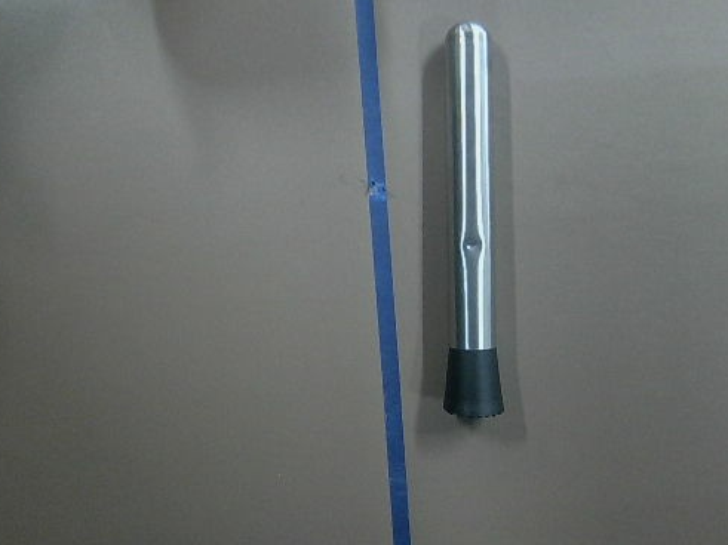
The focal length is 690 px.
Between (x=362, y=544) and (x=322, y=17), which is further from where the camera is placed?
(x=362, y=544)

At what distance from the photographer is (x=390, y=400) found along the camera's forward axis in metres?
0.39

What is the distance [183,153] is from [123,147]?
3.4cm

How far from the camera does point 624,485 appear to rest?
0.39 metres

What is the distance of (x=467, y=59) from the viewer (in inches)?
14.15

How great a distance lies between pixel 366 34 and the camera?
373 millimetres

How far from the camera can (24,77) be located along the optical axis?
37.5 cm

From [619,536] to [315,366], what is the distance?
0.640 ft

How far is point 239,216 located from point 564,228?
7.04 inches

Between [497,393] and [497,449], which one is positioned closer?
[497,393]

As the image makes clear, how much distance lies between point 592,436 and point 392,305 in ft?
0.43

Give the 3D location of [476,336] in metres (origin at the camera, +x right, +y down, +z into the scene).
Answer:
(0.059, 0.034, 0.364)

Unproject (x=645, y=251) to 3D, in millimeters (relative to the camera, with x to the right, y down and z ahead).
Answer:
(153, -12, 383)

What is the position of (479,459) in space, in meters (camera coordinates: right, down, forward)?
(0.064, 0.105, 0.392)

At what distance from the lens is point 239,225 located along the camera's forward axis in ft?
1.25

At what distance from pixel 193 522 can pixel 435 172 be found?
9.50 inches

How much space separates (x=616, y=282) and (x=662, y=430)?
87mm

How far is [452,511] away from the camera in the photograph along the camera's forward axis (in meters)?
0.40

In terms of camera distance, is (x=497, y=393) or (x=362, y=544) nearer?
(x=497, y=393)

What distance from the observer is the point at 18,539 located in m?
0.40

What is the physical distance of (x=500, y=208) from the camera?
381mm
